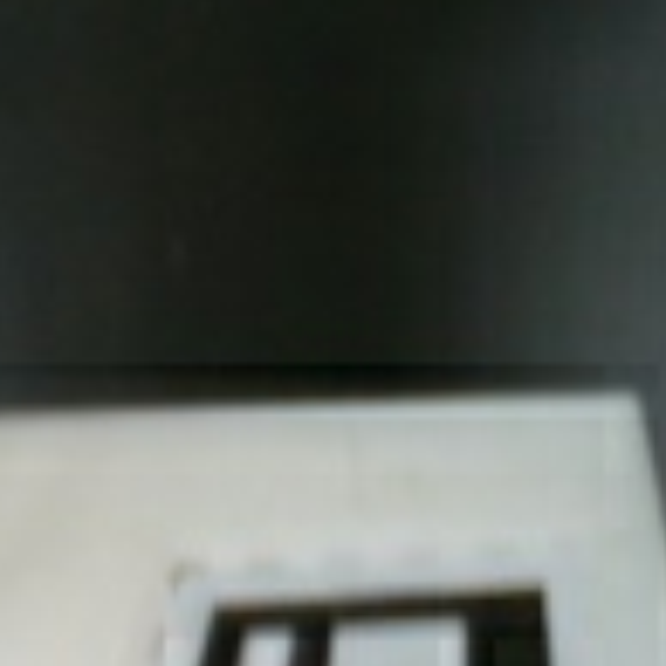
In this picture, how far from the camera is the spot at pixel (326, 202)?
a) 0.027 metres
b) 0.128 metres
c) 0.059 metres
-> b) 0.128 metres
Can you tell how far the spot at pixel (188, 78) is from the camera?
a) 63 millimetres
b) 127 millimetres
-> b) 127 millimetres
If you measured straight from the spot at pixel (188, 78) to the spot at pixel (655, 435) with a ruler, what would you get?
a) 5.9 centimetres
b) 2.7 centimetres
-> a) 5.9 centimetres
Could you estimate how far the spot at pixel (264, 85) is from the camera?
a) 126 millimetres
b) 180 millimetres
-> a) 126 millimetres
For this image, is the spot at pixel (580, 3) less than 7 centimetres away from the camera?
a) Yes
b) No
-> b) No
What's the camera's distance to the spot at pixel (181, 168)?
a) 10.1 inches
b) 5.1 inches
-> b) 5.1 inches
